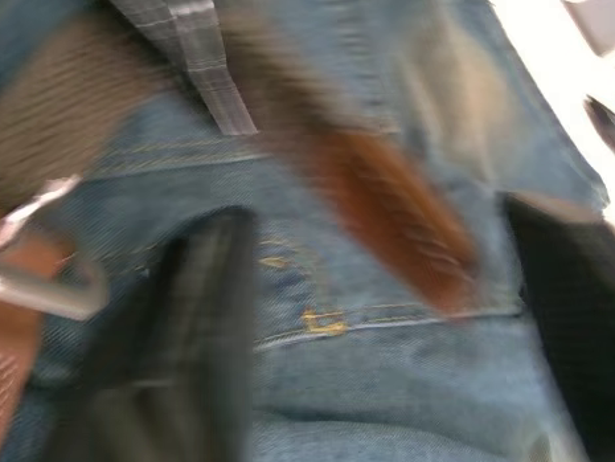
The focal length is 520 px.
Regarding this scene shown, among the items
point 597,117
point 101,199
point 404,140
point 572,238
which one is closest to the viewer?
point 572,238

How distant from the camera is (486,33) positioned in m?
0.364

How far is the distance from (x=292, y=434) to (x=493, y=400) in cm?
9.8

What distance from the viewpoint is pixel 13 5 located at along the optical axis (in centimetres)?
17.9

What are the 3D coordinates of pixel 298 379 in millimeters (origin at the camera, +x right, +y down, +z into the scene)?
(-3, 53, 190)

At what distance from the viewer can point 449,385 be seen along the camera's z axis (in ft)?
0.712

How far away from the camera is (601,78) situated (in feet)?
1.486

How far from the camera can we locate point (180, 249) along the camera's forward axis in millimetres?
76

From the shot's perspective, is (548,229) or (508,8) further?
(508,8)

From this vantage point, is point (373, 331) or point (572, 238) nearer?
point (572, 238)

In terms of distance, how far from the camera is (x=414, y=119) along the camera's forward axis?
27.3 centimetres

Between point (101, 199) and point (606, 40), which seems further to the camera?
point (606, 40)

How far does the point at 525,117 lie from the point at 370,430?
0.825 ft

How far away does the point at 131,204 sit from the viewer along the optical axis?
7.23 inches

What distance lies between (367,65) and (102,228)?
167 mm

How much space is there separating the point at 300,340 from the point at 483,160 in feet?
0.479

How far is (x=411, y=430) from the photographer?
0.658 feet

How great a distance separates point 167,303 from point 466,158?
9.11 inches

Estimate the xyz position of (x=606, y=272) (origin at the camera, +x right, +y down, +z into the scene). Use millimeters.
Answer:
(39, 5, 66)

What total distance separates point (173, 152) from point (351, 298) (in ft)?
0.298

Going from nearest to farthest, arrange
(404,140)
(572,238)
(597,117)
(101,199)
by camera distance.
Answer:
(572,238) < (101,199) < (404,140) < (597,117)

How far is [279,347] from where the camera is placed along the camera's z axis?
0.191m

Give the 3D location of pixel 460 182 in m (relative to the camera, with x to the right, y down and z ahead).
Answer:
(0.079, -0.025, 0.262)
